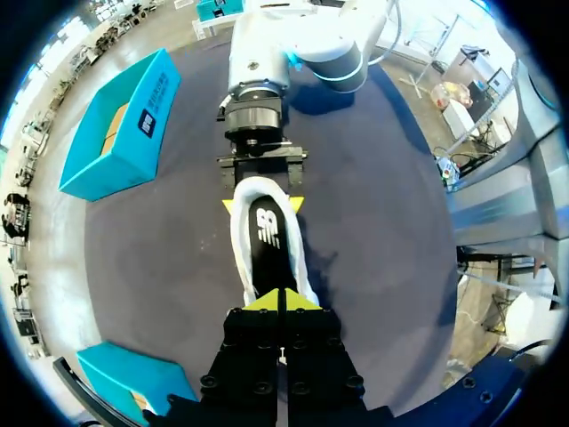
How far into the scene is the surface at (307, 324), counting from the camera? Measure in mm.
78
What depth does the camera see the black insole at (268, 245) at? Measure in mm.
266
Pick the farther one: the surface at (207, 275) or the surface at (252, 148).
surface at (207, 275)
